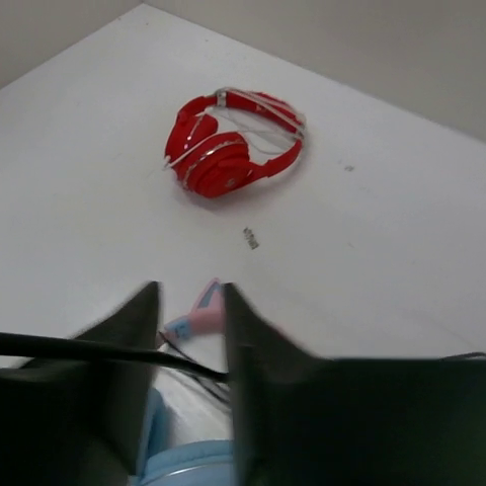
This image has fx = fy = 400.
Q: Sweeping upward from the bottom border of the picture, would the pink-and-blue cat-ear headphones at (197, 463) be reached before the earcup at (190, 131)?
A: yes
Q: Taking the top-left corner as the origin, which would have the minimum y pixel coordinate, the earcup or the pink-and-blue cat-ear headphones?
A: the earcup
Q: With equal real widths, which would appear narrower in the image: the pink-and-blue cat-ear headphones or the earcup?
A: the earcup
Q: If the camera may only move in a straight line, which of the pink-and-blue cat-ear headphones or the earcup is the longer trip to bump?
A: the earcup
